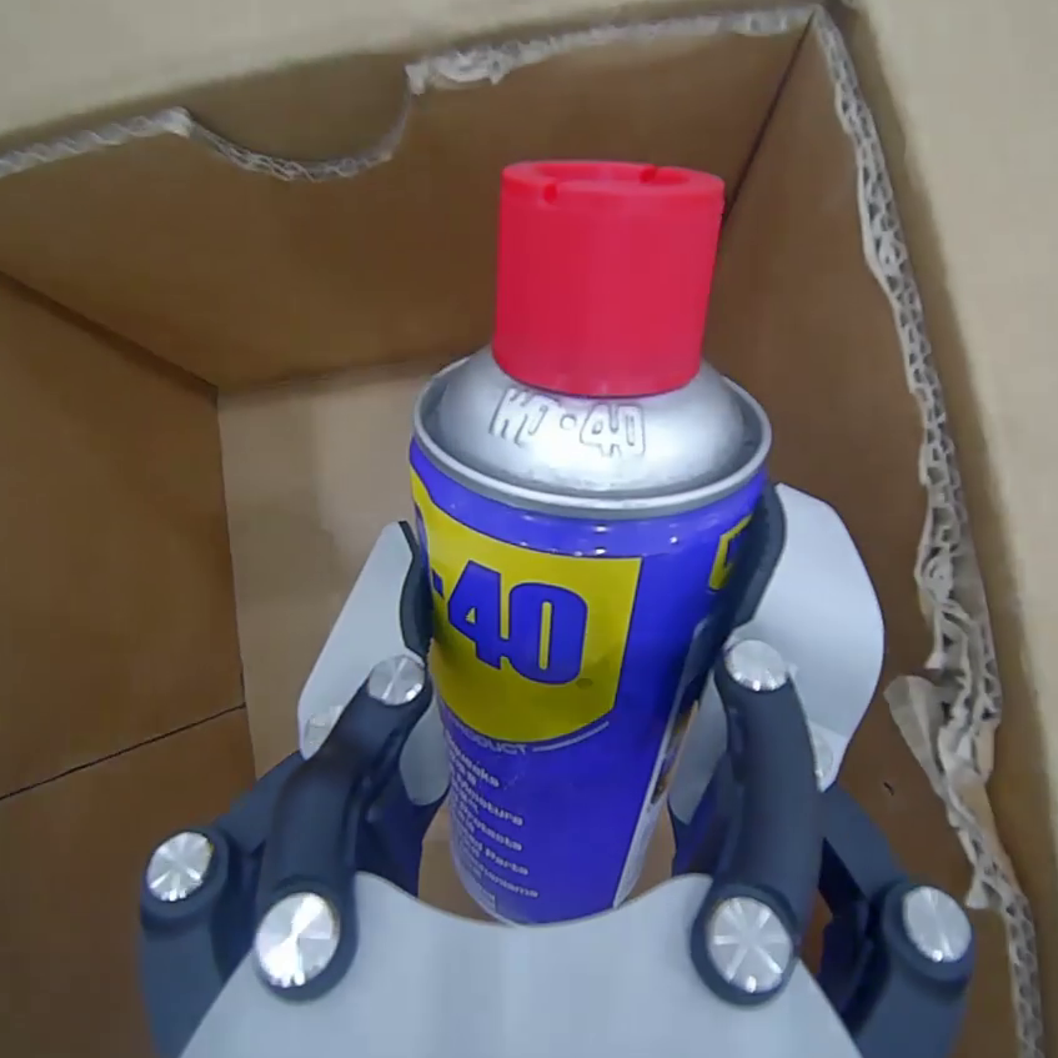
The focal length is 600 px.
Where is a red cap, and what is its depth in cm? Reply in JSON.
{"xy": [607, 270], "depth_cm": 7.6}
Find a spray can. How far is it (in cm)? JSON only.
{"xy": [547, 645], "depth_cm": 9.5}
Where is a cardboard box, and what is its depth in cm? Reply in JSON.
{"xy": [58, 496], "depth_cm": 17.5}
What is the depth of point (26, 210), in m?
0.140
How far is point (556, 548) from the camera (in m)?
0.083
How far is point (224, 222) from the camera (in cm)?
15.8
